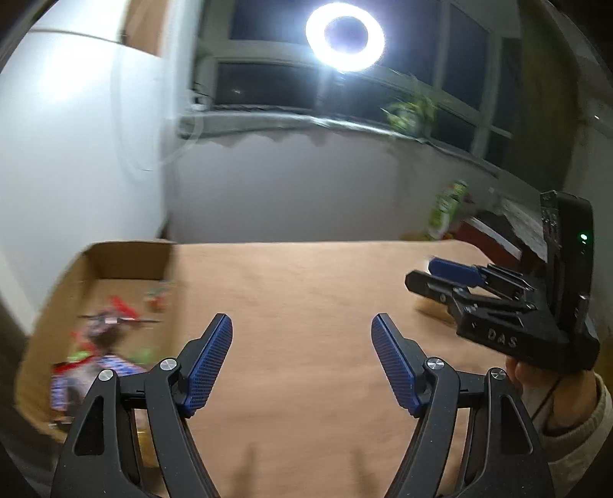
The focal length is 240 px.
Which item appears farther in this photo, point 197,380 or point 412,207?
point 412,207

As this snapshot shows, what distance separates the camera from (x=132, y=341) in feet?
0.67

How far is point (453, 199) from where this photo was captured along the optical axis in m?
0.88

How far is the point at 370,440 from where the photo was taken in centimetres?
16.1

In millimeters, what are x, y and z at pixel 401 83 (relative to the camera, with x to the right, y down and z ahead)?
(698, -1202, 1224)

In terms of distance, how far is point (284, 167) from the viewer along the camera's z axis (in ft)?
2.39

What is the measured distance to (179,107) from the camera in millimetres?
633

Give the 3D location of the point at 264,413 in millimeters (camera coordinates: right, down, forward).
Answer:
(-34, 144, 178)

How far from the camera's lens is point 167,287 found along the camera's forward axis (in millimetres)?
209

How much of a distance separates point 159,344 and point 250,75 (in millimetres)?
1495

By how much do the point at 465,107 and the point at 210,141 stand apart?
2080mm

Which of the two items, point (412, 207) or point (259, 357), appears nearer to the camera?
point (259, 357)

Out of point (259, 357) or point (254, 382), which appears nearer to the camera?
point (254, 382)

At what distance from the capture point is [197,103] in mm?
772

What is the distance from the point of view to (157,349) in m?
0.16

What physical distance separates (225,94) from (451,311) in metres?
1.53

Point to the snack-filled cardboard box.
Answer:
(126, 261)

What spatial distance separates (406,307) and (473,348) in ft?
0.41

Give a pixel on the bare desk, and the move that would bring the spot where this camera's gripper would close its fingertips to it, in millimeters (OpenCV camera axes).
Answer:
[306,276], offset (7, -4, 213)
